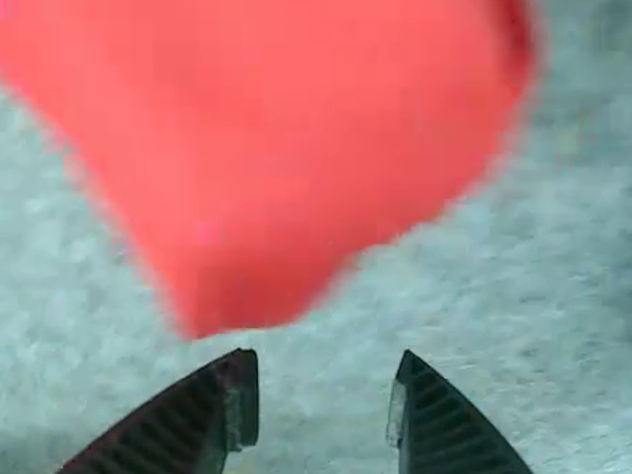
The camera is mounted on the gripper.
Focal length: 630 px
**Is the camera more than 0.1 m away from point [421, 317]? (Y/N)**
Y.

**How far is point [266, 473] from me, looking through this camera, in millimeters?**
250 mm.

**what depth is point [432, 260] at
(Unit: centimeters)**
18.9 cm.

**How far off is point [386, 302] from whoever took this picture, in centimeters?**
19.9 cm.

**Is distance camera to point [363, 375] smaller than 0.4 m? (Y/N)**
Y.

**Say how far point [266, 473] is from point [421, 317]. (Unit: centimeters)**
9.9 cm.

